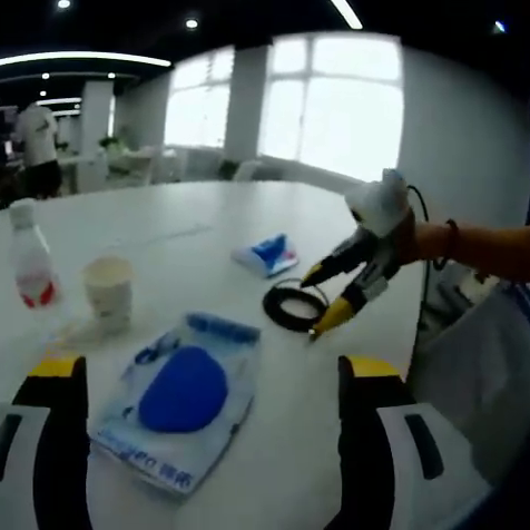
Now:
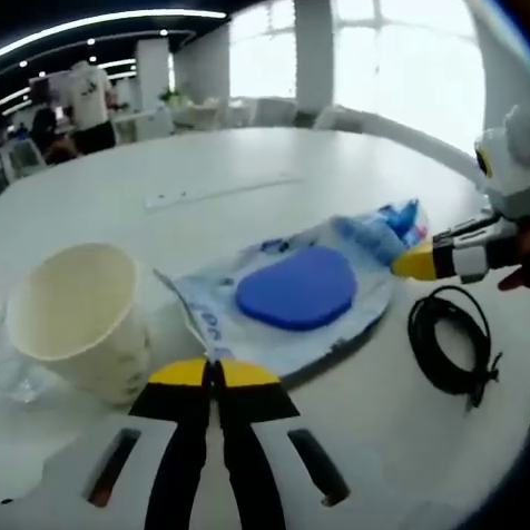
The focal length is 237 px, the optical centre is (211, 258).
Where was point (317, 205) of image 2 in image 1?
[218, 244]
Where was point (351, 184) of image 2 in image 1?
[247, 228]
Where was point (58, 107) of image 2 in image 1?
[7, 141]
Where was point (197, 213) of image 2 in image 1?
[144, 250]
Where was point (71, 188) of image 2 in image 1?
[47, 228]
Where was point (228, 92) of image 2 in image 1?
[163, 140]
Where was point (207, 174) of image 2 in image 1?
[147, 225]
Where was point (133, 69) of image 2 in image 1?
[76, 108]
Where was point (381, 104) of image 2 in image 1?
[301, 151]
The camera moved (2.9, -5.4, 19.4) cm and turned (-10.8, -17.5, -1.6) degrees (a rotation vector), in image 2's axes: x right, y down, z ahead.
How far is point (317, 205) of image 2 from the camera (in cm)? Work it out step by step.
Match in image 1: (218, 244)
Lens distortion: too large to triangulate
Estimated depth ≈ 31.2 cm
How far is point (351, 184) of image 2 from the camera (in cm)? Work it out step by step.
Match in image 1: (247, 228)
Lens distortion: too large to triangulate
Estimated depth ≈ 38.8 cm
